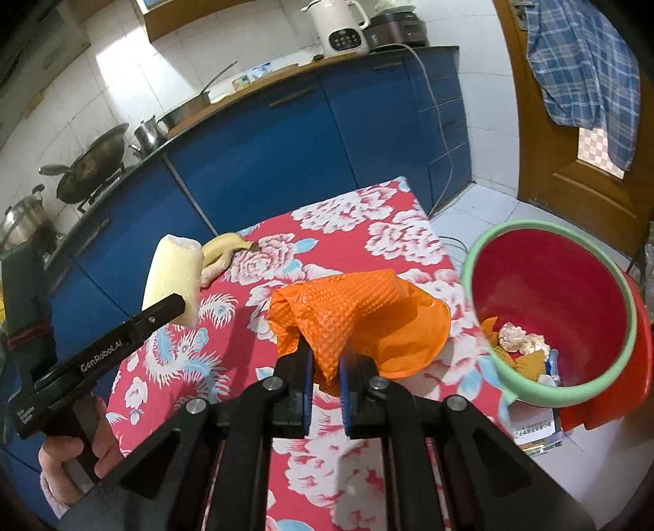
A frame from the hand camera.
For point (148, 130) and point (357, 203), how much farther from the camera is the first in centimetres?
26.3 centimeters

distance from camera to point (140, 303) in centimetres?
59.6 centimeters

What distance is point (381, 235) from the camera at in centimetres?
32.5 centimeters

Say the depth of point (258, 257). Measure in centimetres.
39.4 centimeters

